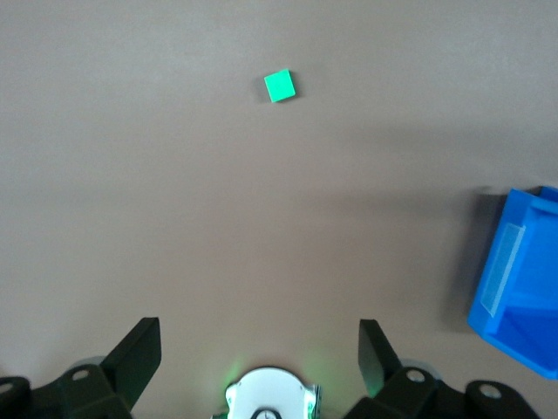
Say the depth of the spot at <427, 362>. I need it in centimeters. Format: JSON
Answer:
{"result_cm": 64.3}
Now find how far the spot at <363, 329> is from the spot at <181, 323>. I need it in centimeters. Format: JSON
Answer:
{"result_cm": 58.4}
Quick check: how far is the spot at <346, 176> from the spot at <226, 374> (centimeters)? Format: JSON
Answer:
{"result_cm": 47.3}
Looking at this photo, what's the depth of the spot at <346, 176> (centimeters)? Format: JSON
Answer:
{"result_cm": 53.4}
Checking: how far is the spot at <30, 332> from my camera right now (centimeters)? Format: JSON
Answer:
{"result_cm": 69.3}
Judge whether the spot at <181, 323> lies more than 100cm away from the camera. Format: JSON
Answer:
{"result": false}
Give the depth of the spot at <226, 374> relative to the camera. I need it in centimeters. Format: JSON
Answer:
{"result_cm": 69.2}
